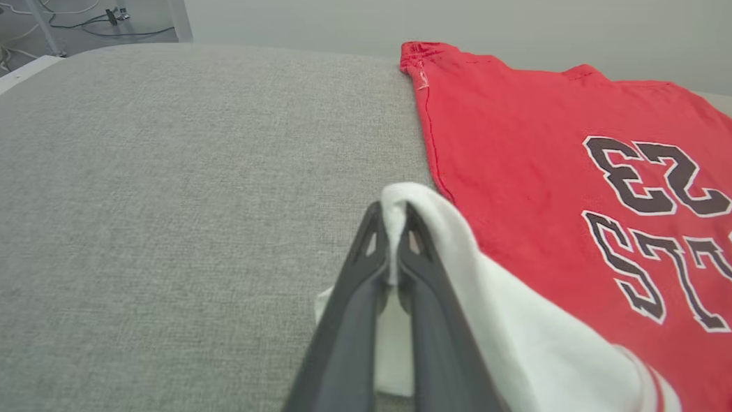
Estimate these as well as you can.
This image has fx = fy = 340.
Q: Determine the distance from the surface at (x=70, y=225) to the surface at (x=374, y=19).
A: ~521 millimetres
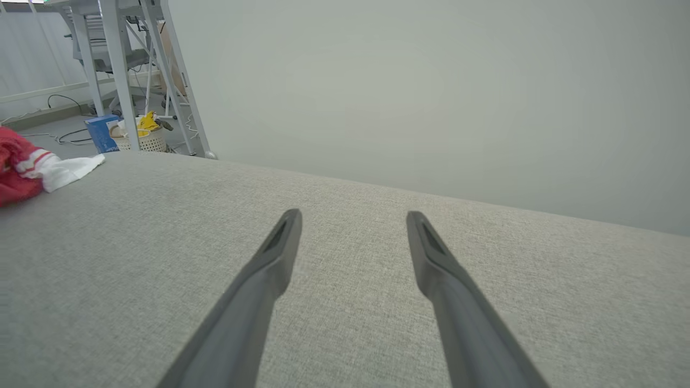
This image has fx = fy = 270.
Q: Determine the distance from the blue box near (x=99, y=132) to the surface at (x=494, y=149).
A: ~1875 millimetres
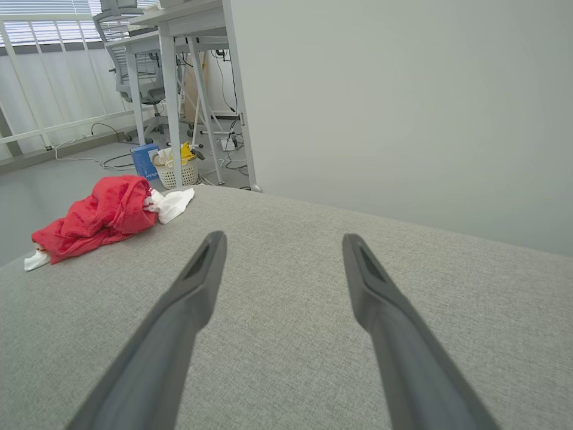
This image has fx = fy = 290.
Q: Determine the distance from the garment near (x=98, y=217) to the surface at (x=64, y=14).
A: ~3178 millimetres
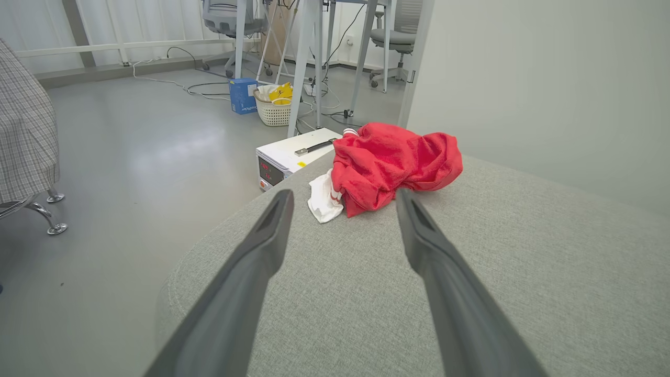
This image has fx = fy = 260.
Q: Determine the distance from the garment near (x=392, y=162) to the basket near (x=275, y=108).
A: ~1251 millimetres
